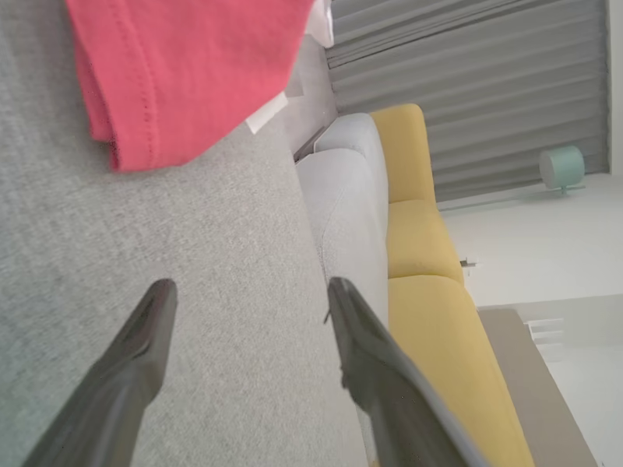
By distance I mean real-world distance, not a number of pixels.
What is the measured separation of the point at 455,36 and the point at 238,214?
3.665 m

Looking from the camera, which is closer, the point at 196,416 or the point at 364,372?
the point at 364,372

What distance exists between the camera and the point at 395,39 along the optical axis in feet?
11.092

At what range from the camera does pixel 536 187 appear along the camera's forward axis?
3644mm

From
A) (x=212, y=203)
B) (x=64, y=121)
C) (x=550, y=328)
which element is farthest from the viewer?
(x=550, y=328)

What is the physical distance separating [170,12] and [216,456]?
173 mm

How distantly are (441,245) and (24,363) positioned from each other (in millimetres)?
2064

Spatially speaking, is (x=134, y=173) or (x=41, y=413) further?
(x=134, y=173)

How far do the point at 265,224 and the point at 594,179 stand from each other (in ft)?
13.065

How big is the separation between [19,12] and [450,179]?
388.9 cm

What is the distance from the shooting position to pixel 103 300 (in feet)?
0.379

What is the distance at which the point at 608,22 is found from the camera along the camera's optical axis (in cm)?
316.1

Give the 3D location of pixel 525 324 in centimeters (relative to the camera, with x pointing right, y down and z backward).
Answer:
(95.6, 41.8, -184.8)

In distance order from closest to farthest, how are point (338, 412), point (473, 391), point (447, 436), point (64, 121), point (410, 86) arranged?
point (447, 436) < point (64, 121) < point (338, 412) < point (473, 391) < point (410, 86)

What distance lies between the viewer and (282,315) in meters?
0.253

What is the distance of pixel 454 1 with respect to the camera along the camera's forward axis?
3.240 meters

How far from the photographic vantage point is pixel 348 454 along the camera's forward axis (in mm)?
358

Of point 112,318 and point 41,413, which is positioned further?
point 112,318

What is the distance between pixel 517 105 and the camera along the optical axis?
3.452 metres

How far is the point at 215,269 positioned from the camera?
0.182 m

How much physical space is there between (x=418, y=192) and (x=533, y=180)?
4.500 feet

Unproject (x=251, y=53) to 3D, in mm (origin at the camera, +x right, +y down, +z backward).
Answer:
(-23, -69, -150)

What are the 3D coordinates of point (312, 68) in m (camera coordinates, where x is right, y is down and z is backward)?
(0.000, -1.150, -2.767)
